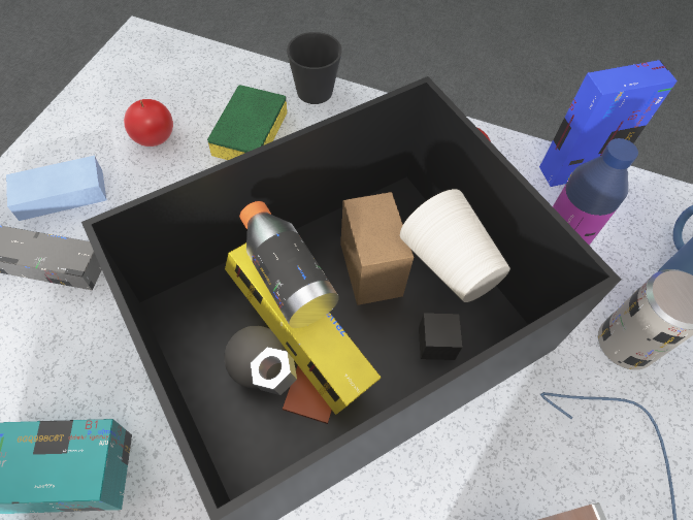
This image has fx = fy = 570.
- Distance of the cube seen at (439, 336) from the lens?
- ~621 millimeters
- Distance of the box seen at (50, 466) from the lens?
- ~514 millimeters
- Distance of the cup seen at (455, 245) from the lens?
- ~547 millimeters
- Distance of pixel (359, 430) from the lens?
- ~440 millimeters
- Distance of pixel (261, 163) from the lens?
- ~592 millimeters
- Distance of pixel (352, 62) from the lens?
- ~2102 millimeters
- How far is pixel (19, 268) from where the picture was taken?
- ~662 millimeters
